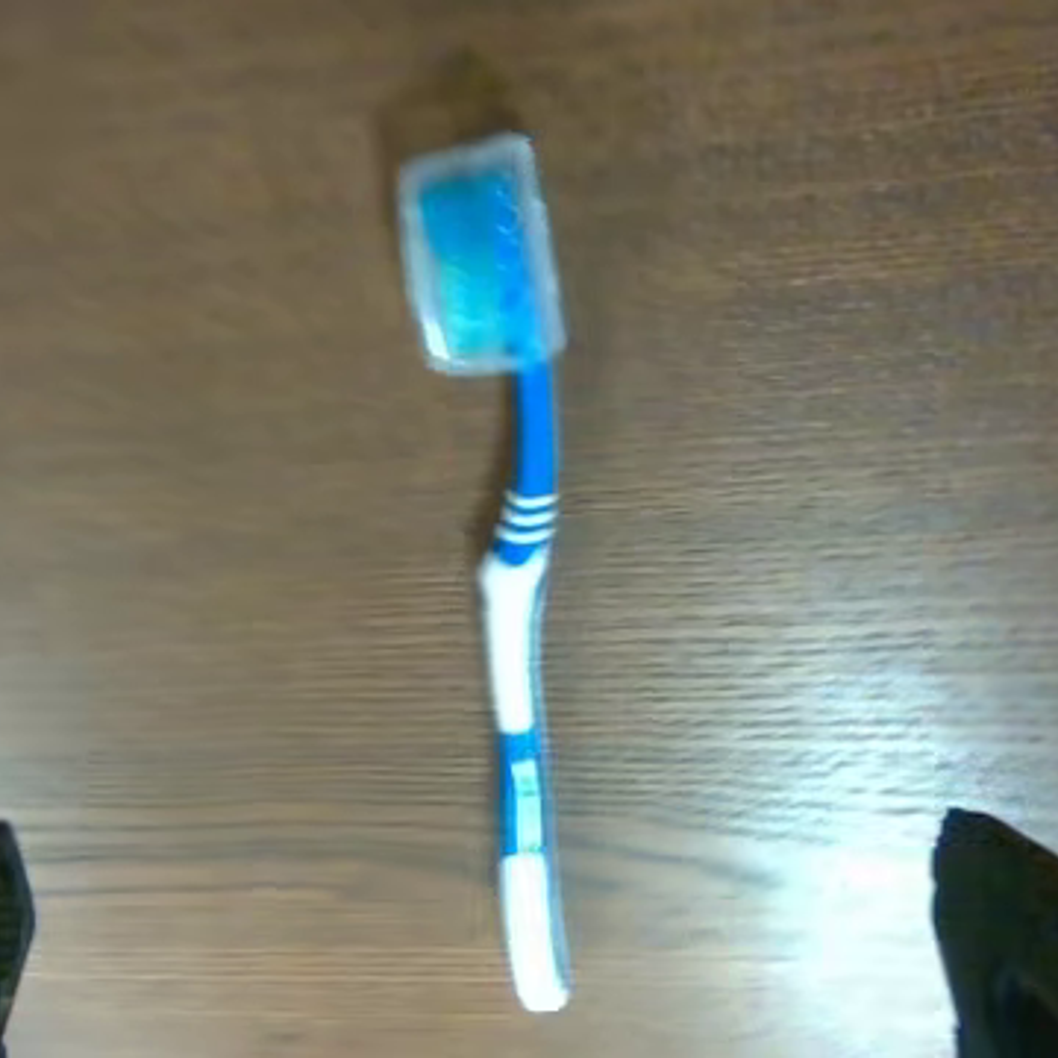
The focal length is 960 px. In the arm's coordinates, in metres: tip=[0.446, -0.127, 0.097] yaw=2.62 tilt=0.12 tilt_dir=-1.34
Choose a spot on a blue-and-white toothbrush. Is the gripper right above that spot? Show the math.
Blue-and-white toothbrush: at (474, 221)
Where the gripper would land: (498, 539)
Gap right in the image: about -0.005 m
Gap up in the image: about 0.059 m
Image right, in the arm's axes = (cos(yaw), sin(yaw)) = (cos(2.62), sin(2.62)) = (-0.867, 0.498)
Image up, in the arm's axes = (-sin(yaw), cos(yaw)) = (-0.498, -0.867)
Move = gap right * image right + gap up * image up = -0.005 * (-0.867, 0.498) + 0.059 * (-0.498, -0.867) = (-0.025, -0.054) m
New position = tip + move = (0.446, -0.127) + (-0.025, -0.054) = (0.421, -0.181) m
Distance to move = sqrt((-0.025)^2 + (-0.054)^2) = 0.060 m
Lined up (within 0.02 m)? 0.060 >= 0.02, so no
